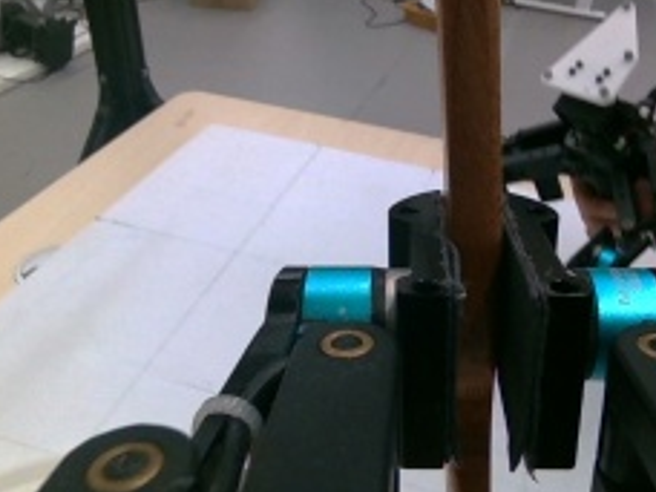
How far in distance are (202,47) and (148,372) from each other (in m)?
2.28

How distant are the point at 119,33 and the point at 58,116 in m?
0.75

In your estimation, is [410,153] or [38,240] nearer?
[38,240]

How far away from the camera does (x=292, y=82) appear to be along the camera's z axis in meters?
2.27

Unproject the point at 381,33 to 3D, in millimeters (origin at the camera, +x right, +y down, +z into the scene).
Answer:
(238, -944, 2718)

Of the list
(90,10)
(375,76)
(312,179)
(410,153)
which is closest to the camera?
(312,179)

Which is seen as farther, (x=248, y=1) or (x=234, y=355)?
(x=248, y=1)

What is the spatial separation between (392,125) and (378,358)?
6.591 ft

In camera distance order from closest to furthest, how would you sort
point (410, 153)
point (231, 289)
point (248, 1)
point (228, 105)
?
1. point (231, 289)
2. point (410, 153)
3. point (228, 105)
4. point (248, 1)

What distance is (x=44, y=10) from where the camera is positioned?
89.91 inches

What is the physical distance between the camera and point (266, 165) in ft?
2.09

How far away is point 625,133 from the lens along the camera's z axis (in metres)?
0.37

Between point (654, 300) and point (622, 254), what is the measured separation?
0.30 metres

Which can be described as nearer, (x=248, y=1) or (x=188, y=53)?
(x=188, y=53)

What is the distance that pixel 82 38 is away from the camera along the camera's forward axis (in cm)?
246.8

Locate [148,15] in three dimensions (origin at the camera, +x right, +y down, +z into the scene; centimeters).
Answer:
(-76.8, -99.7, 276.1)

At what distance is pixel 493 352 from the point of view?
95 mm

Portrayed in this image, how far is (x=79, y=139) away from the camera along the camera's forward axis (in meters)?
1.91

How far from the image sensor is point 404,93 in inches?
87.35

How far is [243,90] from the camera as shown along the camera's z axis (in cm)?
220.2

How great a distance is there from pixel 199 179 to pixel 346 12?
2527mm

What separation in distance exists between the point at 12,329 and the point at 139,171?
0.23 metres

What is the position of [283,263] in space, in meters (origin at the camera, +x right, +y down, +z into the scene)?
(-0.034, 0.014, 0.518)
